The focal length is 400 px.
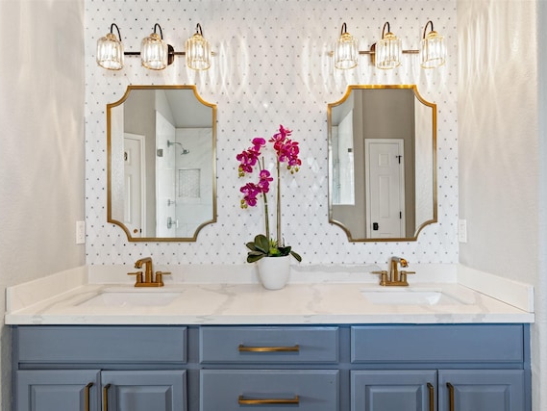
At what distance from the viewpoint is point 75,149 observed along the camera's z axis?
79.2 inches

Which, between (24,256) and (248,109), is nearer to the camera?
(24,256)

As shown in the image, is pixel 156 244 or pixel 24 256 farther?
pixel 156 244

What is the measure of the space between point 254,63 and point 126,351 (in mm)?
1495

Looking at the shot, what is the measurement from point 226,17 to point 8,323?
1.71 meters

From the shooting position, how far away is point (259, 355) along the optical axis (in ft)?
4.82

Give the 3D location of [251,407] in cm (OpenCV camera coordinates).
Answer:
(-8, 74, 146)

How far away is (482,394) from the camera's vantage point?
1.44 m

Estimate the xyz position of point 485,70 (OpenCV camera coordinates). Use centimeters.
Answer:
(94, -60, 175)

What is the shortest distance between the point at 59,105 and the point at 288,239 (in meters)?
1.26

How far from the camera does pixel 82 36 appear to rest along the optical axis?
6.85 feet

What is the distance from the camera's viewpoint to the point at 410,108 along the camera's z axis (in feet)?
6.81

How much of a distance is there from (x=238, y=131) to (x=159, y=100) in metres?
0.45

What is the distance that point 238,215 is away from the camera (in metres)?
2.10

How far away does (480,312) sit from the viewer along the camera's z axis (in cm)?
145

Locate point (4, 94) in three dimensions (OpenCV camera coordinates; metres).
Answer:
(-0.98, -0.40, 1.47)

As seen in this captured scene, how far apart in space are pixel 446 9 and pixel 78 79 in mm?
1942

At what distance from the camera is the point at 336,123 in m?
2.08

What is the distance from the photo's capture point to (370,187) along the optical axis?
207 cm

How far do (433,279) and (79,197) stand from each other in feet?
6.11

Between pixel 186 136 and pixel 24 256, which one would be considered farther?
pixel 186 136
